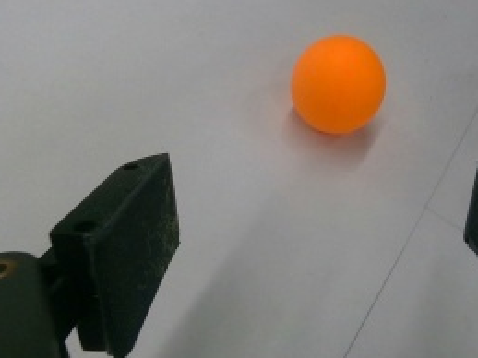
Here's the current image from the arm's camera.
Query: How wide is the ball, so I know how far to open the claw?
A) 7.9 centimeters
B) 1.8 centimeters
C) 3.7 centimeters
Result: C
